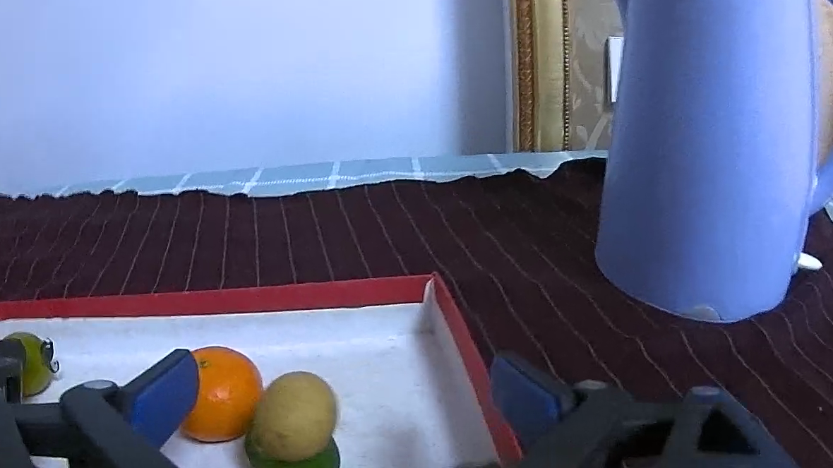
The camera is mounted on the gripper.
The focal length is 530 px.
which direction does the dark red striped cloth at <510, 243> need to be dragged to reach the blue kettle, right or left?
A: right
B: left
A
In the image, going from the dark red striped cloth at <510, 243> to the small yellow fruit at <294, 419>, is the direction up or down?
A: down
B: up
A
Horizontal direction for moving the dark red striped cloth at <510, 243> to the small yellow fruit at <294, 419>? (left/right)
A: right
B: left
B
